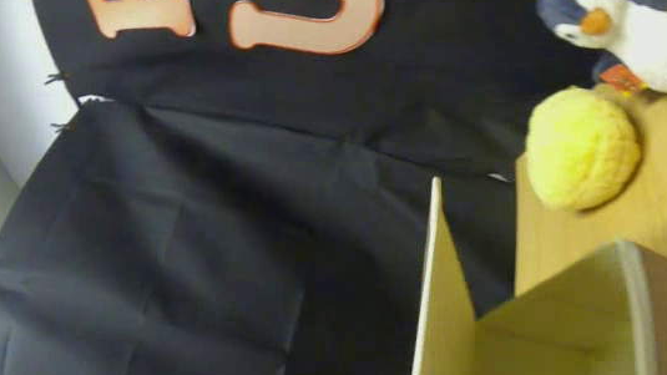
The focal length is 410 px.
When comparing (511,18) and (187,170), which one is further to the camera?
(187,170)

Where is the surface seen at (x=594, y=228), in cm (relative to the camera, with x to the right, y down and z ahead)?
(35.1, 4.6, 47.5)

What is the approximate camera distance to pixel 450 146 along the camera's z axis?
3.713 feet

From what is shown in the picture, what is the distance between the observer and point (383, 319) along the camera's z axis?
104.1cm

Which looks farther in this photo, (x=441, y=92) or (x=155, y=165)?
(x=155, y=165)

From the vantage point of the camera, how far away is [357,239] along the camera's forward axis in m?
1.150

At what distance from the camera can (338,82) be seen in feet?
3.437

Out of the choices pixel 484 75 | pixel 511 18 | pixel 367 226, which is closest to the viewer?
pixel 511 18

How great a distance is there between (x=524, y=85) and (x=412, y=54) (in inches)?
10.27

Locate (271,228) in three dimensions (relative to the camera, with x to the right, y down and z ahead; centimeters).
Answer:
(-17.5, 12.7, 113.6)

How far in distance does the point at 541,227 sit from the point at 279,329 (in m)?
0.689

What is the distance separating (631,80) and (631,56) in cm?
5.0

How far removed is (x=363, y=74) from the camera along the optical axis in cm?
99.0

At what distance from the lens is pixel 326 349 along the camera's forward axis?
958 millimetres

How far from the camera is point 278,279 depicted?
3.440ft

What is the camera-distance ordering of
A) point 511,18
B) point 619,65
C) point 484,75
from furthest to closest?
point 484,75 > point 511,18 > point 619,65

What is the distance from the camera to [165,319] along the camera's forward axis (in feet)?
3.055

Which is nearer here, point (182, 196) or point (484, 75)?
point (484, 75)

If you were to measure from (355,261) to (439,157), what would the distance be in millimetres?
422

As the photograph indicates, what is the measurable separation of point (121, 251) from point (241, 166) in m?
0.448

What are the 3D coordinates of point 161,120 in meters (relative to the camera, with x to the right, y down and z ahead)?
(-0.579, -0.290, 1.298)

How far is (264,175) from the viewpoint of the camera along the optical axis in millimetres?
1206

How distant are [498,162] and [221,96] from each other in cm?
85.1
